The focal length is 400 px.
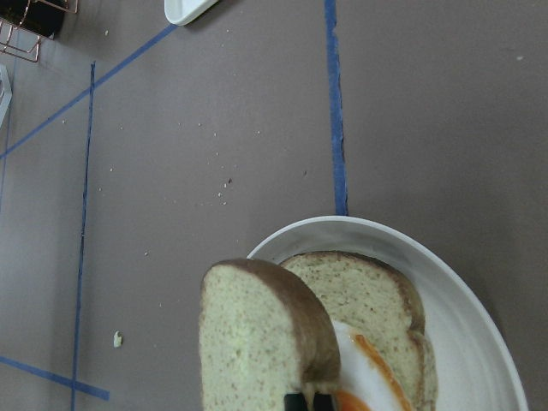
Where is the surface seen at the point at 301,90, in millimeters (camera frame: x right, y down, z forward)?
(20, -87, 301)

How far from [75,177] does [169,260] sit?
27.4 centimetres

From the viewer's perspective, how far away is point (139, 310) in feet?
1.35

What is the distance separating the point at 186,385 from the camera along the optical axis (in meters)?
0.35

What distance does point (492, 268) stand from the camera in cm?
20.0

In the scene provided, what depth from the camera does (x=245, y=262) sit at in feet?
0.59

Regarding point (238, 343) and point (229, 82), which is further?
point (229, 82)

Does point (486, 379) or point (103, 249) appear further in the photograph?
point (103, 249)

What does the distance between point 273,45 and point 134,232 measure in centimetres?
25.0

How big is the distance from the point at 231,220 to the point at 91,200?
28.0 cm

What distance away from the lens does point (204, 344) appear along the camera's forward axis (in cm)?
18.7

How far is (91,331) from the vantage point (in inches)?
18.90

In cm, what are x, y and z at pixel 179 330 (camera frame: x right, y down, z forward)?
(-8.8, 11.7, 36.4)

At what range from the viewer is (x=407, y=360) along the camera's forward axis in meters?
0.20

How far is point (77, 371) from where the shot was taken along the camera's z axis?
1.610 ft

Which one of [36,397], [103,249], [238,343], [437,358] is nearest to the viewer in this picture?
[238,343]

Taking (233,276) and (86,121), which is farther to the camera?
(86,121)

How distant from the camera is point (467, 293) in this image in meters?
0.18

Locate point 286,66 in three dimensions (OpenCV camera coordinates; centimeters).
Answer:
(0.9, -11.0, 31.5)

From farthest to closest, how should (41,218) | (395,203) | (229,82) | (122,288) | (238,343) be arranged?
(41,218)
(122,288)
(229,82)
(395,203)
(238,343)

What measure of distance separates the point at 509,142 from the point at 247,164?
19.2 cm

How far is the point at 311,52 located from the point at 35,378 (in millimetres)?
596

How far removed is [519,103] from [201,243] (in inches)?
10.31
